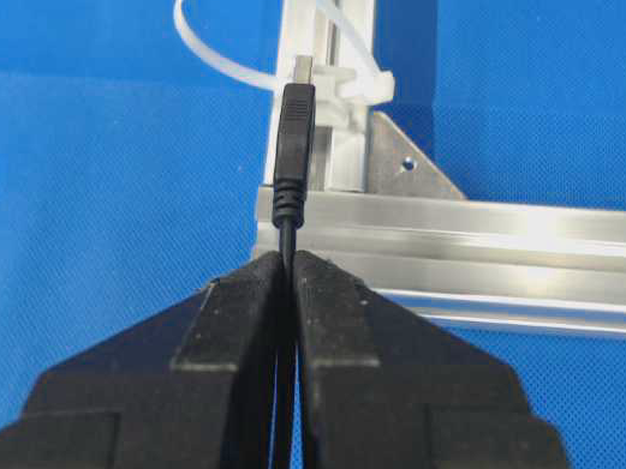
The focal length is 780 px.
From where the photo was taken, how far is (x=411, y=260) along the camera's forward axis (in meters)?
0.213

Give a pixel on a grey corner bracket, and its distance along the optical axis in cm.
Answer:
[404,170], 22.6 cm

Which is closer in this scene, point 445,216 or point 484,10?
point 445,216

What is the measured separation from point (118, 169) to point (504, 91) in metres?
0.130

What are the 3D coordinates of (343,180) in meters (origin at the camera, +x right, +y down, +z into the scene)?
(0.008, -0.015, 0.220)

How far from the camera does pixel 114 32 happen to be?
273 millimetres

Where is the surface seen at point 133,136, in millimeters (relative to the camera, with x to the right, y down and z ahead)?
(-59, -33, 257)

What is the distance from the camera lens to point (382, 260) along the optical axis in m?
0.213

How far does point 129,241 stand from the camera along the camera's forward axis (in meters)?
0.242

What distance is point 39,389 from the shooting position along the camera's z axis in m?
0.076

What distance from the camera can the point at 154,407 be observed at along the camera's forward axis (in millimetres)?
74

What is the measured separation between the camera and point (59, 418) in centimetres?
7.2

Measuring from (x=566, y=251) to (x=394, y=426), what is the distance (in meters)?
0.157

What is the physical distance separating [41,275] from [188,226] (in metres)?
0.047

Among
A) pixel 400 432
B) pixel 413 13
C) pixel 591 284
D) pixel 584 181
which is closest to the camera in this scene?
pixel 400 432

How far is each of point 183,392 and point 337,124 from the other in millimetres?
156

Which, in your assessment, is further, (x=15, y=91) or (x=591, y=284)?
(x=15, y=91)

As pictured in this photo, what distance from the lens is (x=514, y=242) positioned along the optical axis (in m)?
0.215
